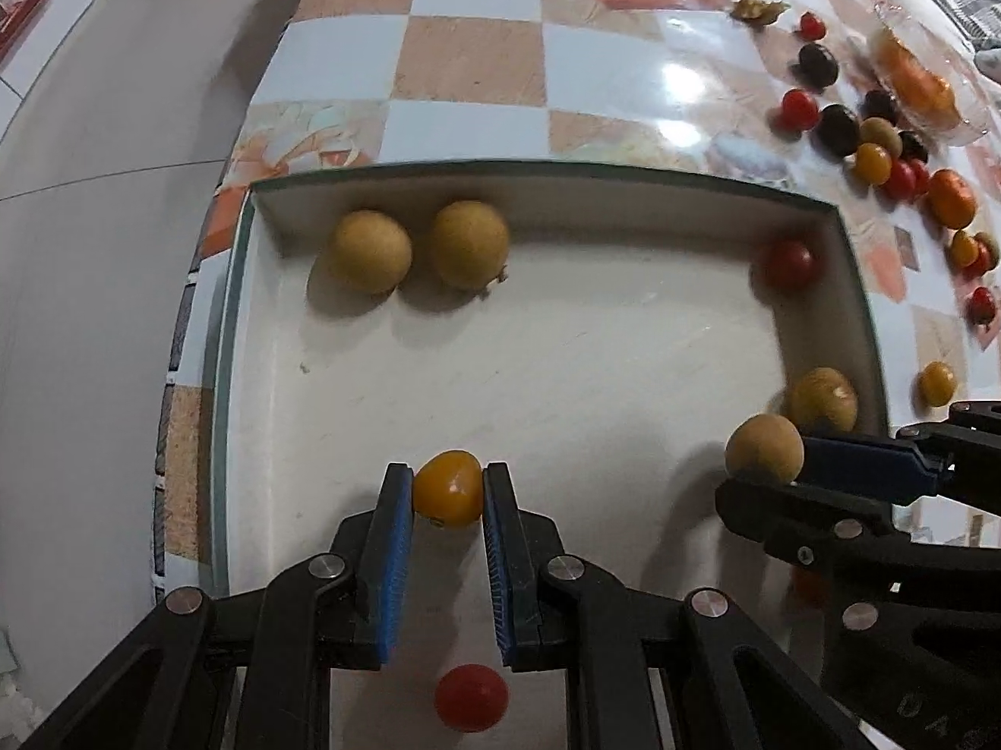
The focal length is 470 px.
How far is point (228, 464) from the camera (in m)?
0.114
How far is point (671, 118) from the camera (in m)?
0.174
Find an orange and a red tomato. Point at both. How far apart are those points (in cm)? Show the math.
Orange: pixel (446, 490), depth ≈ 11.5 cm
Red tomato: pixel (472, 696), depth ≈ 10.4 cm
Offset across the image ≈ 5.9 cm
Depth offset = 11.5 - 10.4 = 1.1 cm
Straight-line distance = sqrt(offset across the image^2 + depth offset^2) = sqrt(5.9^2 + 1.1^2) = 6.0 cm
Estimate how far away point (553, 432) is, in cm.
14.2
